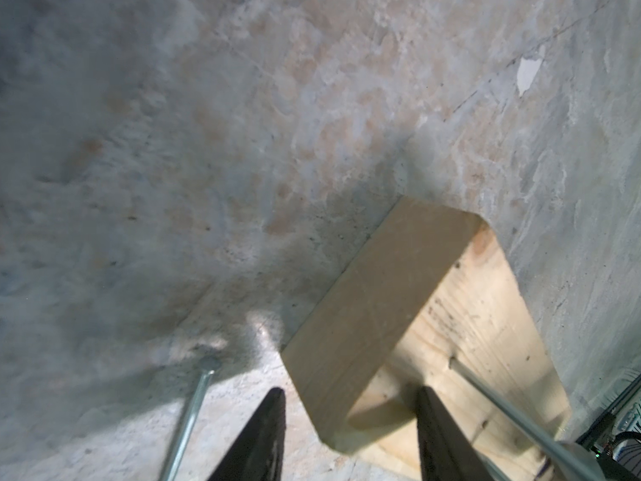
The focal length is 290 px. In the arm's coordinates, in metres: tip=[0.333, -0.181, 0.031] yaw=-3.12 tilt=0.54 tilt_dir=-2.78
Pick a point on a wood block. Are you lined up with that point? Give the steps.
Wood block: pixel (423, 302)
Spot straight below the gripper: (349, 397)
Gap right in the picture: about 0.019 m
Gap up in the picture: about 0.034 m
Picture right, in the arm's axes = (cos(yaw), sin(yaw)) = (cos(-3.12), sin(-3.12)) = (-1.000, -0.022)
Picture up, in the arm's axes = (-sin(yaw), cos(yaw)) = (0.022, -1.000)
Move = gap right * picture right + gap up * picture up = 0.019 * (-1.000, -0.022) + 0.034 * (0.022, -1.000) = (-0.018, -0.034) m
Target = tip + move = (0.333, -0.181) + (-0.018, -0.034) = (0.315, -0.215) m
Distance to move = sqrt((-0.018)^2 + (-0.034)^2) = 0.038 m
Lined up (within 0.02 m)? 0.038 >= 0.02, so no
